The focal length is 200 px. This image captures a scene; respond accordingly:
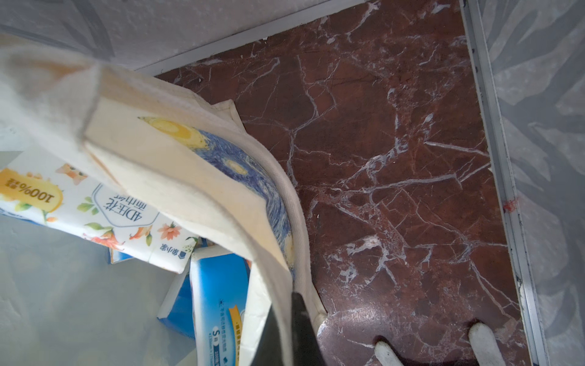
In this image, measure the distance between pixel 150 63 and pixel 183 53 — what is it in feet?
0.232

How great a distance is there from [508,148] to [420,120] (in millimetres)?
160

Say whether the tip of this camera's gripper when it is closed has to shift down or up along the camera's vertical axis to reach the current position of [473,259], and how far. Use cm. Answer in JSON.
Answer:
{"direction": "down", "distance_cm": 4.9}

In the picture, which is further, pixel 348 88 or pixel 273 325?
pixel 348 88

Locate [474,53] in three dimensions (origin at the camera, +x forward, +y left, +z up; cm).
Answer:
(28.6, -26.4, 17.0)

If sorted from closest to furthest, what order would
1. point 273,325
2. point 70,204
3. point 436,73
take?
point 273,325 < point 70,204 < point 436,73

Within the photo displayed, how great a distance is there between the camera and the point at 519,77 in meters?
0.288

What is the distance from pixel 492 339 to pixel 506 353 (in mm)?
30

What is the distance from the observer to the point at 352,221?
0.318m

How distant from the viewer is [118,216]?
0.523 ft

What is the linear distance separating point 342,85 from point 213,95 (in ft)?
0.691

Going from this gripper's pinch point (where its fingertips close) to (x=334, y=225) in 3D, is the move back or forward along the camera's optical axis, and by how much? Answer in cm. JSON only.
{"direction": "forward", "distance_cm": 22.7}

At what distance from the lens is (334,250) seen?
323 mm

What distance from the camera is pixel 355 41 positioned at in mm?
310

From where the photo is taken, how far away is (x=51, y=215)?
0.132m

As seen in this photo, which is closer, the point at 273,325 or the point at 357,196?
the point at 273,325

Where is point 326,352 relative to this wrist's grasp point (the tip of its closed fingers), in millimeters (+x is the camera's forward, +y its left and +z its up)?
(236, -64, -202)

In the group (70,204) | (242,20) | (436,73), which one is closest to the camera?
(70,204)

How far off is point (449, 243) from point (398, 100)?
8.16 inches

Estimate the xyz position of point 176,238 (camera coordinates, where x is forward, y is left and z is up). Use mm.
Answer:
(185, 99, -45)

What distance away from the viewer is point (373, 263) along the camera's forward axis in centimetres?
31.5

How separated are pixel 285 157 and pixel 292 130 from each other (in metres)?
0.041

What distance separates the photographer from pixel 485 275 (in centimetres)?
29.1

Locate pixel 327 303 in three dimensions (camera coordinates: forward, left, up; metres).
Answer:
(0.328, -0.065, -0.178)

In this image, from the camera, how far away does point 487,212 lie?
11.36 inches

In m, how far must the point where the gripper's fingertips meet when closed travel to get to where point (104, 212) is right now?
0.153

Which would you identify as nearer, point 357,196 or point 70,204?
point 70,204
